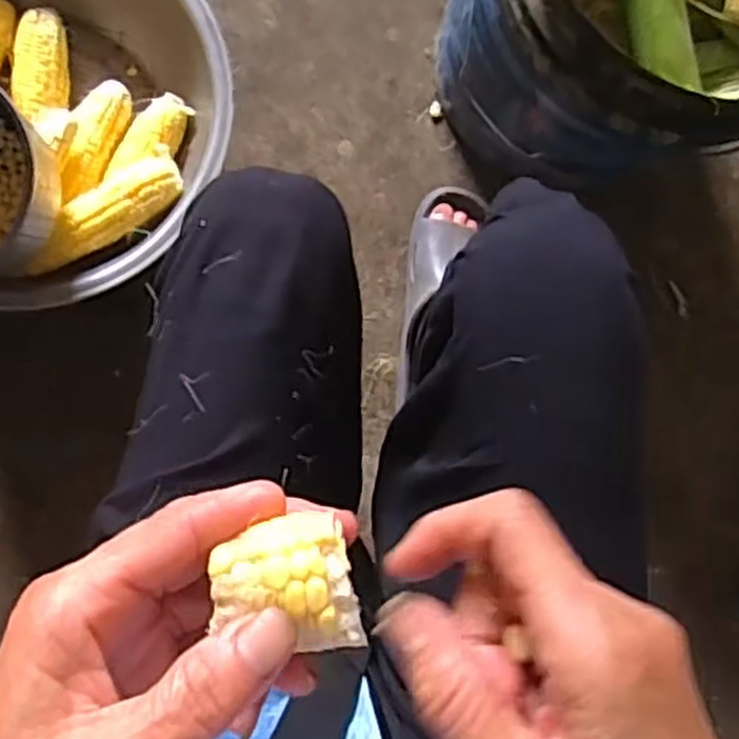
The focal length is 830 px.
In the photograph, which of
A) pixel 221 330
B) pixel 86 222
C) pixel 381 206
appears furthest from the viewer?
pixel 381 206

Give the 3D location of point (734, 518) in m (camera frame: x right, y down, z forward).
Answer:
(0.395, 0.159, 0.927)

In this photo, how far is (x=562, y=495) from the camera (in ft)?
1.369

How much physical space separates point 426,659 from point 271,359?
0.248m

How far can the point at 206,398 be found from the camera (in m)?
0.448

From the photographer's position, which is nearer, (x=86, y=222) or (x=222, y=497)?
(x=222, y=497)

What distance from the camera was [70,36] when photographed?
0.769 metres

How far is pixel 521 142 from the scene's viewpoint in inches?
27.54

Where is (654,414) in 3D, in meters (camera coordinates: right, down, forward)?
(0.310, 0.046, 0.919)

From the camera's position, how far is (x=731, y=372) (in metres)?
0.902

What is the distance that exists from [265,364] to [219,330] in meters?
0.032

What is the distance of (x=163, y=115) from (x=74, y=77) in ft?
0.336

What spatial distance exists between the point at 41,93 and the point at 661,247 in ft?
2.144

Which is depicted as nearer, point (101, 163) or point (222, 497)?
point (222, 497)

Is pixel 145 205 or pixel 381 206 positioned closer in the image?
pixel 145 205

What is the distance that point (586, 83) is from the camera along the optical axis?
55.8cm

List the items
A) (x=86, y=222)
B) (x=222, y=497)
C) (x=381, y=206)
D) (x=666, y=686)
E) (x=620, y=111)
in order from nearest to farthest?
(x=666, y=686) → (x=222, y=497) → (x=620, y=111) → (x=86, y=222) → (x=381, y=206)

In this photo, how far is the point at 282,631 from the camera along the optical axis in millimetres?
237

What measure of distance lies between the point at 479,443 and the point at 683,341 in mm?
541

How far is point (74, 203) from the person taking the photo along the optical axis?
725 mm

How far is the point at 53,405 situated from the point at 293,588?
0.625 meters

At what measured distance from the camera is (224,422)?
0.449 metres

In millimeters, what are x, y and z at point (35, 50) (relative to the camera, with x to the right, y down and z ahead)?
(-310, -297, 735)
